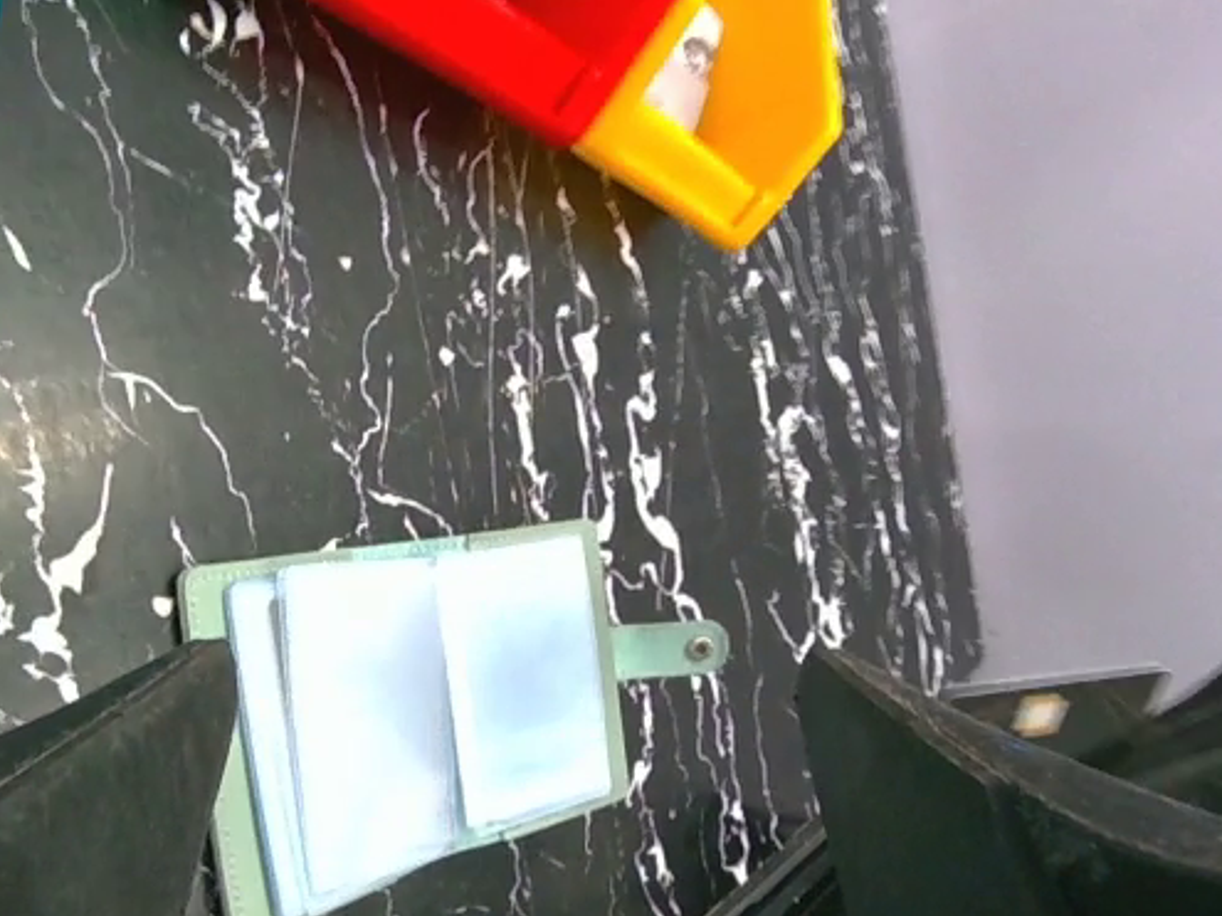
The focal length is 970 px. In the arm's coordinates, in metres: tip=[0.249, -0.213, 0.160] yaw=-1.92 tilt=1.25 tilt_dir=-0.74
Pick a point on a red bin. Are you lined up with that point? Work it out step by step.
Red bin: at (536, 33)
Going straight down, the gripper lands at: (86, 688)
Offset right in the picture ≈ 0.099 m
Offset up in the picture ≈ 0.217 m
Picture right, in the arm's axes = (cos(yaw), sin(yaw)) = (cos(-1.92), sin(-1.92)) = (-0.342, -0.940)
Picture up, in the arm's axes = (-sin(yaw), cos(yaw)) = (0.940, -0.342)
Move = offset right × picture right + offset up × picture up = 0.099 × (-0.342, -0.940) + 0.217 × (0.940, -0.342) = (0.170, -0.167) m
Target = tip + move = (0.249, -0.213) + (0.170, -0.167) = (0.419, -0.380) m
Distance to move = √(0.170² + (-0.167)²) = 0.238 m
Lined up (within 0.02 m)? 0.238 ≥ 0.02, so no
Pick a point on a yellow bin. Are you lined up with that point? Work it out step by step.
Yellow bin: at (724, 176)
Going straight down, the gripper lands at: (86, 688)
Offset right in the picture ≈ 0.219 m
Offset up in the picture ≈ 0.222 m
Picture right, in the arm's axes = (cos(yaw), sin(yaw)) = (cos(-1.92), sin(-1.92)) = (-0.342, -0.940)
Picture up, in the arm's axes = (-sin(yaw), cos(yaw)) = (0.940, -0.342)
Move = offset right × picture right + offset up × picture up = 0.219 × (-0.342, -0.940) + 0.222 × (0.940, -0.342) = (0.134, -0.282) m
Target = tip + move = (0.249, -0.213) + (0.134, -0.282) = (0.383, -0.495) m
Distance to move = √(0.134² + (-0.282)²) = 0.312 m
Lined up (within 0.02 m)? 0.312 ≥ 0.02, so no
